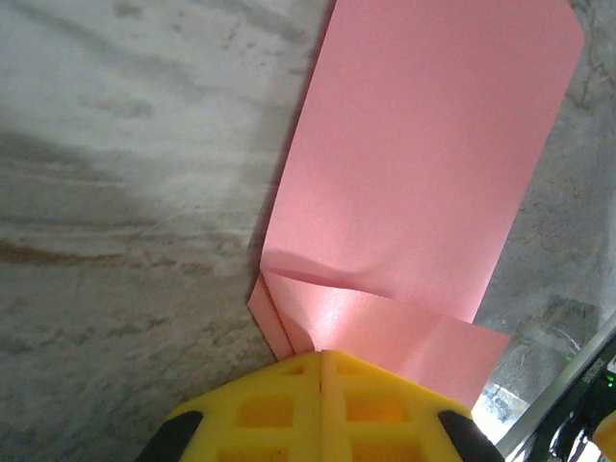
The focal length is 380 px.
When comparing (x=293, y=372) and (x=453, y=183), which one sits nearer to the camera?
(x=293, y=372)

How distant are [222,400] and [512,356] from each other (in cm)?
17.6

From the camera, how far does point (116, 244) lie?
0.056 meters

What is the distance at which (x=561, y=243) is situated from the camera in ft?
0.621

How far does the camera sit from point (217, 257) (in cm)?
6.8

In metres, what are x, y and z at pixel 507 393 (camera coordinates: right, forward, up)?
(0.108, 0.207, -0.089)

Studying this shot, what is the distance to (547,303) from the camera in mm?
204

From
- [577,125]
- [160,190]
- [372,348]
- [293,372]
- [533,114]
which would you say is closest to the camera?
[160,190]

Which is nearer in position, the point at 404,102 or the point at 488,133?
the point at 404,102

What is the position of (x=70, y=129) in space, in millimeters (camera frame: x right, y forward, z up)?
(-31, 48, 13)

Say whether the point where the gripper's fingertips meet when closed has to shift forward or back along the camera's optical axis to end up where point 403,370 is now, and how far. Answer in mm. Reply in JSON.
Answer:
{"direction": "forward", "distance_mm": 24}

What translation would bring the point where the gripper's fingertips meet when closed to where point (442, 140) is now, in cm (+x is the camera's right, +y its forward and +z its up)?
(3.3, 0.6, 5.9)

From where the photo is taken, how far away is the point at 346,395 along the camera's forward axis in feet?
0.230

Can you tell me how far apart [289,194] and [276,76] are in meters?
0.021

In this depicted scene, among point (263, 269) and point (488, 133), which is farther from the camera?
point (488, 133)

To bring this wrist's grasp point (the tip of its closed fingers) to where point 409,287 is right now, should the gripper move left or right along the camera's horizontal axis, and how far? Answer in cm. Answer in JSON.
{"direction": "right", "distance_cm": 2.7}

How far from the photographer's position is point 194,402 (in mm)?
67

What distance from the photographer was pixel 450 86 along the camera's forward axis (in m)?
0.095

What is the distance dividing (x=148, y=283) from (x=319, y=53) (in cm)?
5.0

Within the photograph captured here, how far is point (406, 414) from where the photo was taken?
0.064 m

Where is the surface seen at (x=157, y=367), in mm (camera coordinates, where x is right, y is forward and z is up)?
(-28, 66, -24)

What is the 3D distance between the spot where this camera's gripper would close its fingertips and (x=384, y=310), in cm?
2.5

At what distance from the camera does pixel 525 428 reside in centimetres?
26.6

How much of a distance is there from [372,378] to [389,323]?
0.105 feet

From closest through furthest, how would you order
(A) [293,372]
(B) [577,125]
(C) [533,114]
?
1. (A) [293,372]
2. (C) [533,114]
3. (B) [577,125]

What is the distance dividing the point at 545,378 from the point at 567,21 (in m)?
0.225

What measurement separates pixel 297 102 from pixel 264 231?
25 millimetres
